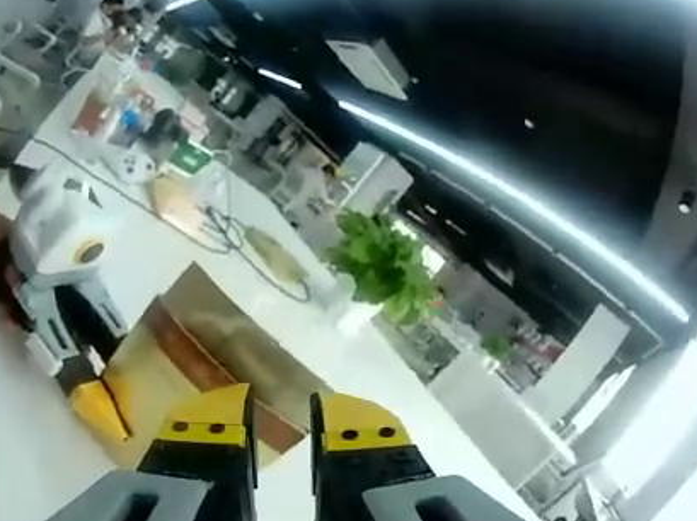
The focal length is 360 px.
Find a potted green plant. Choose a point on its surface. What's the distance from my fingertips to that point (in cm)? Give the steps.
Where the fingertips would meet: at (325, 363), depth ≈ 12.8 cm
Potted green plant: at (375, 256), depth ≈ 87.5 cm
Ahead = object depth − fingertip depth = 87.5 − 12.8 = 74.7 cm
Right of the fingertips ≈ 18.6 cm
Down from the fingertips ≈ 4.4 cm
Total distance = √(ahead² + right² + down²) = √(74.7² + 18.6² + 4.4²) = 77.1 cm
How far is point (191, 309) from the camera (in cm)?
20.1
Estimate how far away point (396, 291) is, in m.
0.86
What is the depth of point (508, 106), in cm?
291.2
